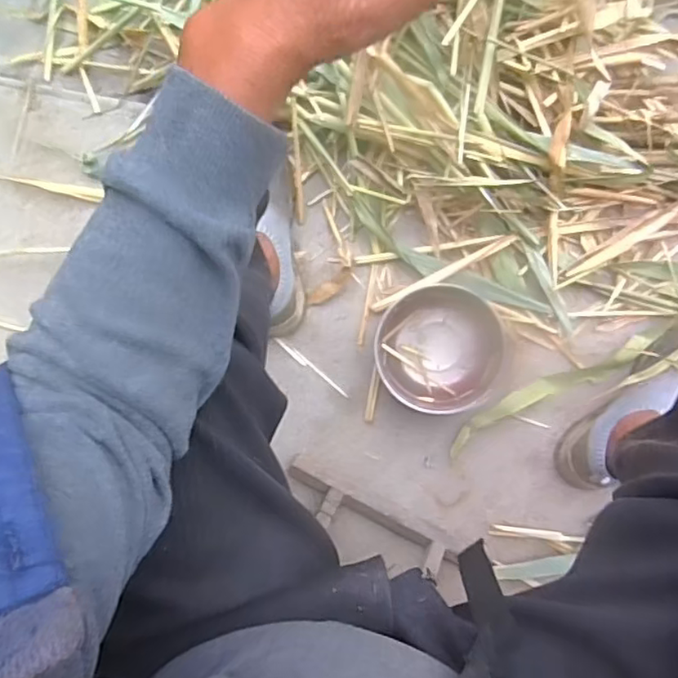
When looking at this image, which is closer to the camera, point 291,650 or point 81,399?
point 81,399

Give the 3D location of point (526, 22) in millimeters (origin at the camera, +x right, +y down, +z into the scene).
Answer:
(222, -374, 711)

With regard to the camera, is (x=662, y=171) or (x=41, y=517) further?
(x=662, y=171)

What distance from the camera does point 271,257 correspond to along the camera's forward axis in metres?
0.738

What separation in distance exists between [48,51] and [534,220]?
29.42 inches

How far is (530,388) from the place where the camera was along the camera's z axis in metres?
0.783

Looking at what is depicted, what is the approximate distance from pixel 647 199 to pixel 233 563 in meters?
0.655

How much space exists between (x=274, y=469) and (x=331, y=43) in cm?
31.4

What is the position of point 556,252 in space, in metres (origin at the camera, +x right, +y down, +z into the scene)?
(0.281, -0.111, 0.776)

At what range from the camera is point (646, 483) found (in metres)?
0.451

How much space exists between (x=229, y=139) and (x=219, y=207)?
33mm

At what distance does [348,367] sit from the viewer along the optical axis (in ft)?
2.783

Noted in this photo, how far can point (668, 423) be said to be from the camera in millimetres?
622

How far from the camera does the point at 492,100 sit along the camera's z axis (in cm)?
75.1

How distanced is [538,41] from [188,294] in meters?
0.606

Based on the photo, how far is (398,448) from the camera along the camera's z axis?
845 millimetres

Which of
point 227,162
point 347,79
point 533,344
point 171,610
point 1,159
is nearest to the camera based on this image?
point 227,162

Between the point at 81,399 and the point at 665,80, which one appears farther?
the point at 665,80

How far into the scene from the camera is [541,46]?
713 millimetres

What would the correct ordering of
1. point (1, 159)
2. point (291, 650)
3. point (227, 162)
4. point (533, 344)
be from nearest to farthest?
point (227, 162) → point (291, 650) → point (533, 344) → point (1, 159)

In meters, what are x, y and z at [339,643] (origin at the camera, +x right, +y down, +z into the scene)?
(0.000, 0.187, 0.370)

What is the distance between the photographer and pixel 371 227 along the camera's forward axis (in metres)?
0.801
